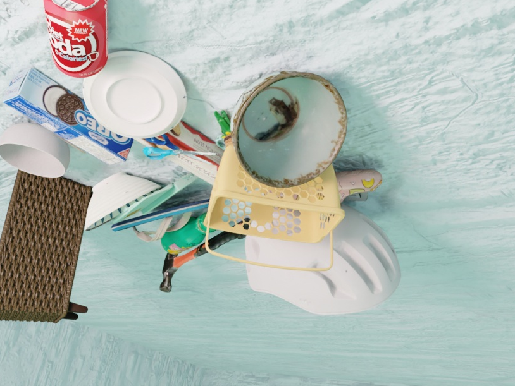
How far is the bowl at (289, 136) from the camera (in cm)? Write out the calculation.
Opposite edges: (289, 72), (289, 187)
Real size across the view ~ 15.7 cm
Size in pixels = 187 - 72 = 115 px
Focal length ~ 580 px
Depth = focal length * real size / size in pixels = 580 * 15.7 / 115 = 79.2 cm
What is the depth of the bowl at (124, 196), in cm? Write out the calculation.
Opposite edges: (84, 230), (155, 182)
Real size across the view ~ 17.3 cm
Size in pixels = sqrt((155 - 84)**2 + (230 - 182)**2) = 86 px
Depth = focal length * real size / size in pixels = 580 * 17.3 / 86 = 116.7 cm
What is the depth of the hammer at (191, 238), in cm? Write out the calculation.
Opposite edges: (161, 290), (239, 234)
Real size across the view ~ 22.8 cm
Size in pixels = sqrt((239 - 161)**2 + (290 - 234)**2) = 96 px
Depth = focal length * real size / size in pixels = 580 * 22.8 / 96 = 137.8 cm
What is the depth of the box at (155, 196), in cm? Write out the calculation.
Opposite edges: (115, 222), (193, 175)
Real size across the view ~ 17.9 cm
Size in pixels = sqrt((193 - 115)**2 + (222 - 175)**2) = 91 px
Depth = focal length * real size / size in pixels = 580 * 17.9 / 91 = 114.1 cm
